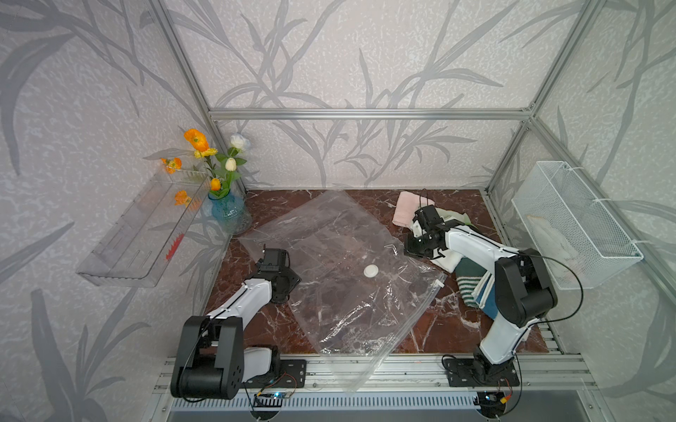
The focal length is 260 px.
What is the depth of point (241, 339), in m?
0.451
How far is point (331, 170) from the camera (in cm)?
119.6
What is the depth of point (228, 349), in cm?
42.5
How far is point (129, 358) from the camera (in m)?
0.658
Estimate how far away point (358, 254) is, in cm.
101.0
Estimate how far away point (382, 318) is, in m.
0.836
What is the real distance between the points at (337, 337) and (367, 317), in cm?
11.5
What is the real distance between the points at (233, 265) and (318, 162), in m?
0.548
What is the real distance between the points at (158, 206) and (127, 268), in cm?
20.4
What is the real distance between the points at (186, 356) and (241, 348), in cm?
8.2
